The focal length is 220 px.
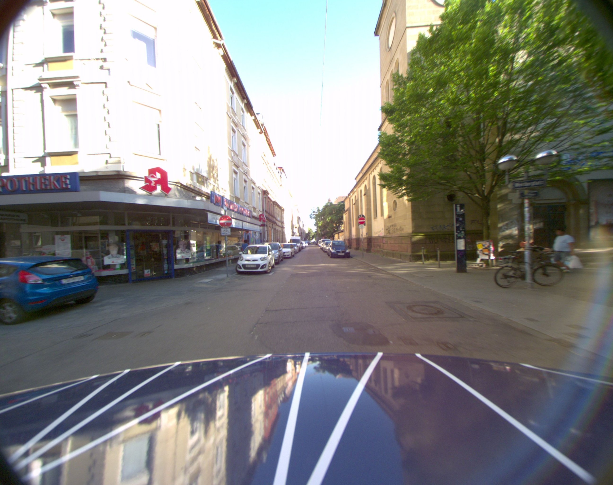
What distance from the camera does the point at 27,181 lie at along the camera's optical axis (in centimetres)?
679

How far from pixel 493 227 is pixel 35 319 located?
18855 mm

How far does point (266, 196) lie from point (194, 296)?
898 inches

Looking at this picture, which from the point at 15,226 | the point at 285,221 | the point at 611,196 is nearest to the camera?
the point at 15,226

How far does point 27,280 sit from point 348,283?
826 cm

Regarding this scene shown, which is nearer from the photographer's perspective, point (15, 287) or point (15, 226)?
point (15, 287)

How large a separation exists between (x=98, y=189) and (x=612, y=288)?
54.8 ft

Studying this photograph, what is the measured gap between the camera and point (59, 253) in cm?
824

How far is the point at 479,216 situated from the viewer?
499 inches

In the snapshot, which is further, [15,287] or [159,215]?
[159,215]

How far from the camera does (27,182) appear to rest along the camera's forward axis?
6818mm

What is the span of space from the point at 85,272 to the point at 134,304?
1.48m

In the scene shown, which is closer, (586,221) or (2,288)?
(2,288)

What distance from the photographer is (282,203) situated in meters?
42.7

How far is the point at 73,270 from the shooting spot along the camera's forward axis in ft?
18.9

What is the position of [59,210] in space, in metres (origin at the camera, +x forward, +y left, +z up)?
(7.46, 8.60, 1.19)

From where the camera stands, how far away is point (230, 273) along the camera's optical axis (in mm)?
11909

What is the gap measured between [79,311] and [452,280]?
1154 centimetres

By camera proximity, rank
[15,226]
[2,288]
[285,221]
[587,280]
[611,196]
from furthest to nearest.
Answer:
[285,221] → [611,196] → [15,226] → [587,280] → [2,288]

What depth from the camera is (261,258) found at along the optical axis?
10826 mm

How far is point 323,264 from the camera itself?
13936 millimetres

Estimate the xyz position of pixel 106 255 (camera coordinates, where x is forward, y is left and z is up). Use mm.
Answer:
(8311, 7764, -413)

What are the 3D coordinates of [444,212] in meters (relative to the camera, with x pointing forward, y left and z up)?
(12.75, -8.07, 1.91)
